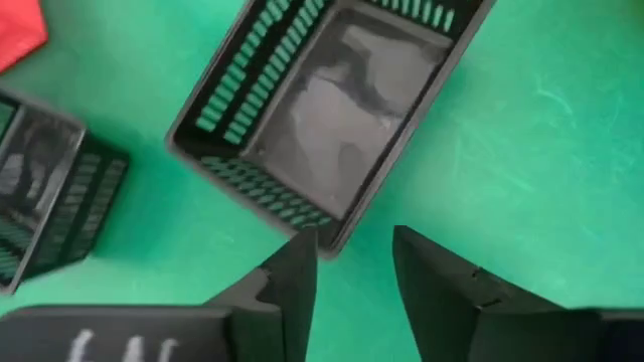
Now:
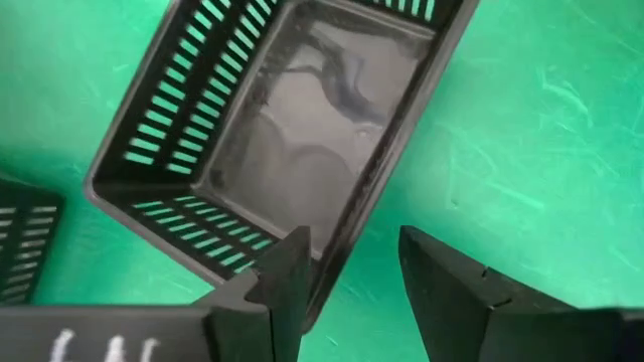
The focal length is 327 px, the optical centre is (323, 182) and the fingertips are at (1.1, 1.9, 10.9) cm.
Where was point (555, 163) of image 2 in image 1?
[543, 153]
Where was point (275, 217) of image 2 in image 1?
[304, 184]
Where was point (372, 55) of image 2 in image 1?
[396, 58]
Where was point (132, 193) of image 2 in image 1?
[199, 150]
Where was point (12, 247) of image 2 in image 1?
[93, 191]
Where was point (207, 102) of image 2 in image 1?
[260, 85]
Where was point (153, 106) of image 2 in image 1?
[222, 82]
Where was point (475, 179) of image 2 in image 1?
[475, 163]
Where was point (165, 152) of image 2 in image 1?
[224, 122]
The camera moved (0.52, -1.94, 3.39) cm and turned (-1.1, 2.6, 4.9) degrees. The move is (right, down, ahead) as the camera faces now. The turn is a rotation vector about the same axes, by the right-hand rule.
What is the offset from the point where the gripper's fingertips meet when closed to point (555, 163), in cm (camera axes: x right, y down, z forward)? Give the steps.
In image 1: (543, 153)
Lens distortion: small
Without the rotation = (543, 153) rotated by (1.1, -2.6, -4.9) degrees = (519, 130)
Shift in x = 519 − 555 = -36 px
Pixels from centre = 519 − 323 = 196 px
Depth = (focal length × move right − pixels from centre × move ahead) ÷ shift = (327 × 0.52 − 196 × 3.39) ÷ (-36) = (170.04 − 664.44) ÷ (-36) = -494.4 ÷ (-36) = 13.7 cm
Right of the camera ≈ 9.9 cm
Down from the camera ≈ -0.8 cm
From the fingertips = (right, down, depth) − fingertips = (9.9, -0.8, 13.7) − (1.1, 1.9, 10.9) = (8.8, -2.7, 2.8) cm
Would closing now pinch that exact spot? no
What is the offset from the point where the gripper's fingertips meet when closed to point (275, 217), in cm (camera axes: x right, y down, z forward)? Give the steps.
In image 1: (304, 184)
Lens distortion: small
Without the rotation = (304, 184) rotated by (1.1, -2.6, -4.9) degrees = (289, 180)
Shift in y = 180 − 217 = -37 px
Pixels from centre = 180 − 182 = -2 px
Depth = (focal length × move down − pixels from centre × move ahead) ÷ shift = (327 × (-1.94) − (-2) × 3.39) ÷ (-37) = (-634.38 − (-6.78)) ÷ (-37) = -627.6 ÷ (-37) = 17.0 cm
Right of the camera = (x − centre x) × depth ÷ focal length = (275 − 323) × 17.0 ÷ 327 = -2.5 cm
Down from the camera = (y − centre y) × depth ÷ focal length = (217 − 182) × 17.0 ÷ 327 = 1.8 cm
From the fingertips = (right, down, depth) − fingertips = (-2.5, 1.8, 17.0) − (1.1, 1.9, 10.9) = (-3.6, -0.1, 6.1) cm
Would closing now pinch that exact spot? no
